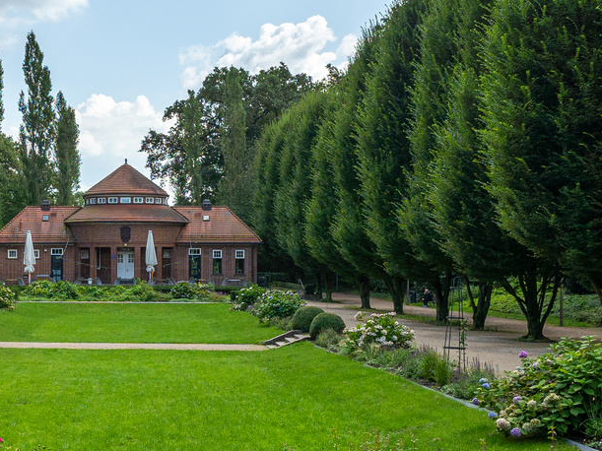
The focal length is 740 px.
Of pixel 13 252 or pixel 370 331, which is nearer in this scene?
pixel 370 331

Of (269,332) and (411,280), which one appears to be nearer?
(269,332)

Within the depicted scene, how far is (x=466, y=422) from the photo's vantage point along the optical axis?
34.8 ft

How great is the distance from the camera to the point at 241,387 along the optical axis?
13.0 metres

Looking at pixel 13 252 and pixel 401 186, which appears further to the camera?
pixel 13 252

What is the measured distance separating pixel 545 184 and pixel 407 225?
275 inches

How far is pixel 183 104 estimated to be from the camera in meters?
65.0

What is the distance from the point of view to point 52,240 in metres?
46.7

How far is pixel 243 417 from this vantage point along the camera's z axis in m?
10.6

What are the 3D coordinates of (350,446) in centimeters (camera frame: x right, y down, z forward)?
(52, 260, 885)

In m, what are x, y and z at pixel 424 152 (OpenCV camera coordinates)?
(3.39, -2.09, 24.17)

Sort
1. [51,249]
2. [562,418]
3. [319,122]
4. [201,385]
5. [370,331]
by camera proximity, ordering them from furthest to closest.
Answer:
[51,249] → [319,122] → [370,331] → [201,385] → [562,418]

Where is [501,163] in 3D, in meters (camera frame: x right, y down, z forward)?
(4.11, -1.24, 17.93)

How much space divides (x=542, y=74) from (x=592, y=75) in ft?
3.44

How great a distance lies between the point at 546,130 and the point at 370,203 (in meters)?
9.69

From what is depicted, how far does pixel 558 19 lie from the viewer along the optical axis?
18.1 m

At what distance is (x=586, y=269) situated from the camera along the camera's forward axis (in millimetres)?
17288

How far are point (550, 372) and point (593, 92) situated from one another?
29.1 feet

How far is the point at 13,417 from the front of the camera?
379 inches

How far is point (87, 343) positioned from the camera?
18.9 meters

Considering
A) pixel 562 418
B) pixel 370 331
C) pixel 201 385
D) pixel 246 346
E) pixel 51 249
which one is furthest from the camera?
pixel 51 249

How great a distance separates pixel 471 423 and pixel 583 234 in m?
7.53

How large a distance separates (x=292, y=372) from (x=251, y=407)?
3648mm
